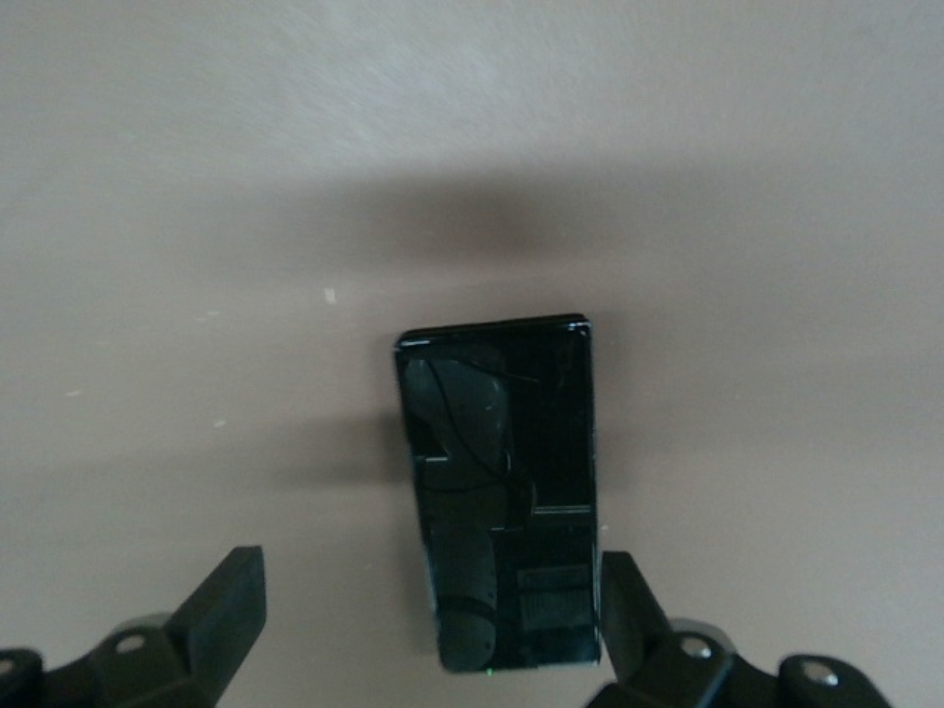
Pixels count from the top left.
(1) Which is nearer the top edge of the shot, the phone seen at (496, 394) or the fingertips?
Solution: The phone seen at (496, 394) is nearer the top of the shot than the fingertips.
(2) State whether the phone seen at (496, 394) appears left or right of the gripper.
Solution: My answer: right.
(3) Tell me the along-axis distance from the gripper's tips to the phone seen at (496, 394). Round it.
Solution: 5 centimeters more.
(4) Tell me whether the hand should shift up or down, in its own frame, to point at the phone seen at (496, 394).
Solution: It's up.
